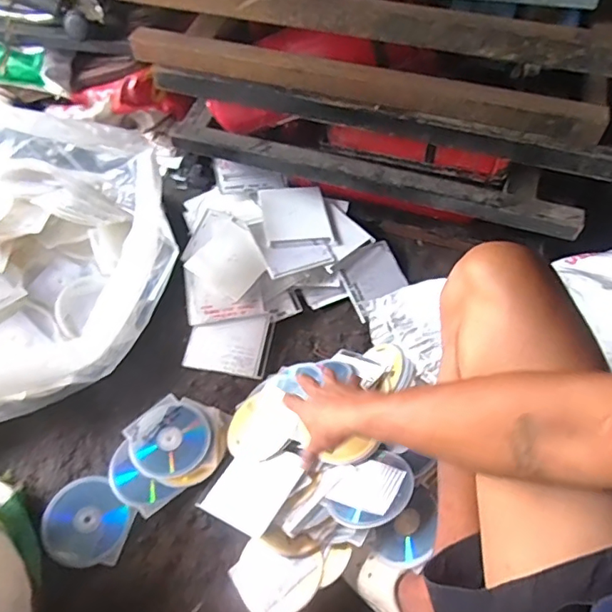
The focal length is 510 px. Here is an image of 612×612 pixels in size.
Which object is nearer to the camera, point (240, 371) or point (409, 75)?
point (409, 75)

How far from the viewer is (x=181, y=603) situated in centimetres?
67.6

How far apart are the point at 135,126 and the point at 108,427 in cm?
58.7

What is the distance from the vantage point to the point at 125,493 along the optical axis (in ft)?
2.441

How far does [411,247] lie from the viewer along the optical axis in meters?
1.005

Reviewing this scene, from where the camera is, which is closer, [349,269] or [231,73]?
[231,73]

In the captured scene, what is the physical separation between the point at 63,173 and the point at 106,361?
36.7 cm

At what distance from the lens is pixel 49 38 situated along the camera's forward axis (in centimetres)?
92.2

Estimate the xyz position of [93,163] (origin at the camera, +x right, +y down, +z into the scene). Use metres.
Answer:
(-0.374, -0.251, 0.904)

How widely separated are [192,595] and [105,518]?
16.2cm

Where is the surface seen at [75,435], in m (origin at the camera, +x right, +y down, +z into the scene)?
(-0.359, 0.201, 0.798)

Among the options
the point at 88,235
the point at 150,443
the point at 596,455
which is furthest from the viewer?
the point at 88,235

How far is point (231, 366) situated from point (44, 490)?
1.072 feet

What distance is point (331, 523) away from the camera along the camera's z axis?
66.2 centimetres

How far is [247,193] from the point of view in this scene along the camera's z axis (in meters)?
1.008

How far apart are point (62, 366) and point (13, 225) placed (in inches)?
11.38

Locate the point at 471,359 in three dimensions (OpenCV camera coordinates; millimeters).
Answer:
(161, 52, 499)

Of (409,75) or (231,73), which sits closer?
(409,75)

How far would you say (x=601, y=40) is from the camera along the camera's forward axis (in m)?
0.617

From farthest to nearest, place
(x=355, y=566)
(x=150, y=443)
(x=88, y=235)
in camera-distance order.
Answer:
(x=88, y=235) > (x=150, y=443) > (x=355, y=566)

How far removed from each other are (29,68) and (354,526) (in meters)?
0.952

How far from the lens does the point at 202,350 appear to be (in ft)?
2.881

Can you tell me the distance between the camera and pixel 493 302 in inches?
19.04
